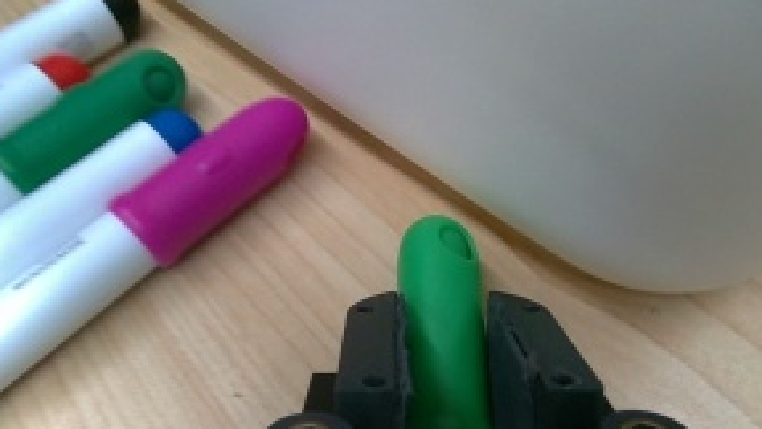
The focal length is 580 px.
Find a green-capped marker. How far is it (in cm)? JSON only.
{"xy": [141, 86], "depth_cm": 13.3}
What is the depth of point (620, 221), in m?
0.095
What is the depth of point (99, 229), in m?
0.115
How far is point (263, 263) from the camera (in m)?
0.127
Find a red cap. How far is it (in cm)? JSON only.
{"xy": [67, 72], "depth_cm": 13.8}
